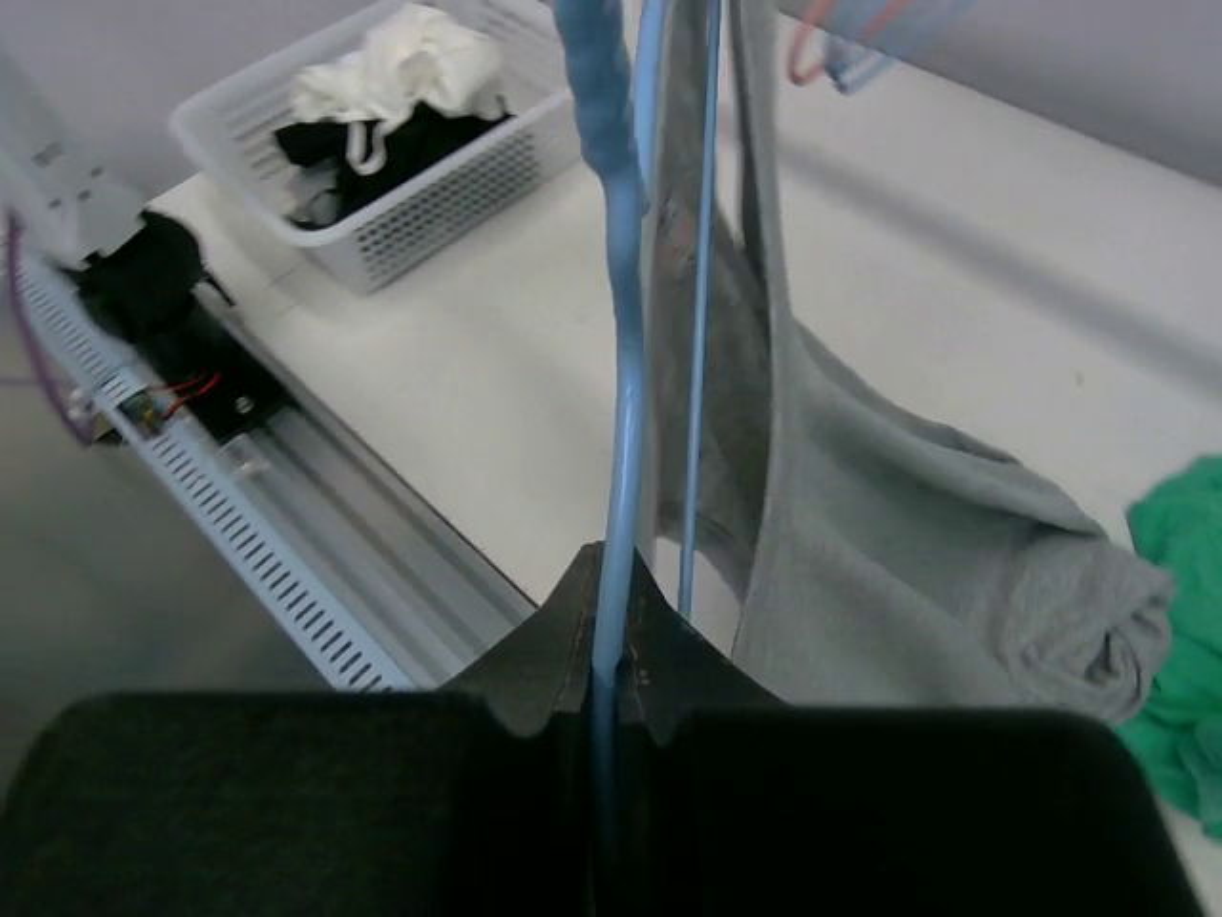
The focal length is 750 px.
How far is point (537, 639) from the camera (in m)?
0.093
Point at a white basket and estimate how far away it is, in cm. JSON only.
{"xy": [226, 125], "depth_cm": 69.8}
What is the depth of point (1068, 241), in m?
0.660
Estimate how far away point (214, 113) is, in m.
0.684
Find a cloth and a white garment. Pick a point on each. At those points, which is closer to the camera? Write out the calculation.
Cloth: pixel (1173, 736), depth ≈ 41.4 cm
White garment: pixel (417, 58), depth ≈ 62.2 cm
Depths: 41.4 < 62.2
Closer to the camera: cloth
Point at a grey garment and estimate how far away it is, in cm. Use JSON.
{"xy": [905, 568], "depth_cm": 46.1}
